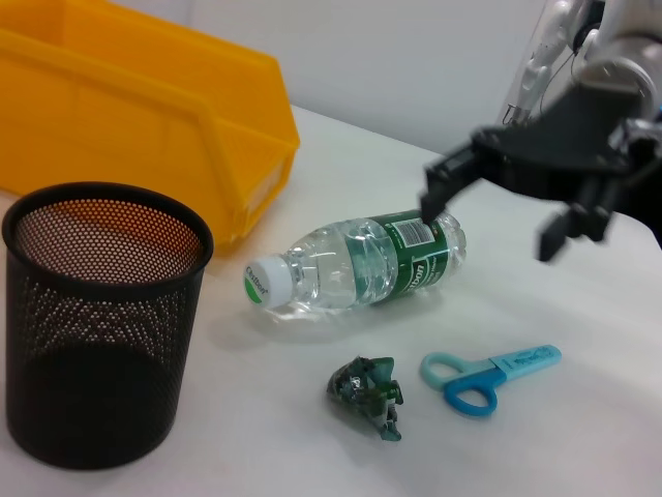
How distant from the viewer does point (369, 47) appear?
0.751 meters

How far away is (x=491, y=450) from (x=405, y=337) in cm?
9.6

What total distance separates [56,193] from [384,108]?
56.5 centimetres

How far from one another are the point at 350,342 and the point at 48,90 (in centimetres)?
24.7

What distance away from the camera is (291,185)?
0.580 m

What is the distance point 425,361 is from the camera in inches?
15.80

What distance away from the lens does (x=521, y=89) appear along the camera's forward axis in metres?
0.750

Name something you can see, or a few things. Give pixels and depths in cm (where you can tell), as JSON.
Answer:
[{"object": "yellow trash can", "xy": [136, 115], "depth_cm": 38.9}, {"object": "clear bottle", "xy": [361, 263]}, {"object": "black mesh pen holder", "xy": [97, 321]}, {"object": "blue scissors", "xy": [486, 373], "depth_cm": 40.1}]

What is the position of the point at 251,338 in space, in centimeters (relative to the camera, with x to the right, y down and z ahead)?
(-4.4, 5.3, 38.5)

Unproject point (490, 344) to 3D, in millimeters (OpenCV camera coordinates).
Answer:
(117, 66, 444)

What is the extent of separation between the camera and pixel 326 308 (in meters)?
0.410

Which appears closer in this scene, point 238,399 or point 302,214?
point 238,399

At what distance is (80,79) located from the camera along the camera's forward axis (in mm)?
386

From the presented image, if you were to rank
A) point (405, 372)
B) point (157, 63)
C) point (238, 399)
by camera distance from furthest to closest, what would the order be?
point (157, 63), point (405, 372), point (238, 399)

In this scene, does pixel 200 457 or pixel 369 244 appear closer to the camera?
pixel 200 457

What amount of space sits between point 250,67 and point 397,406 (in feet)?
0.909

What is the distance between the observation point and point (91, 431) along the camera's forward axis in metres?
0.271

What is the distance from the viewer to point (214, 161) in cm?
39.1
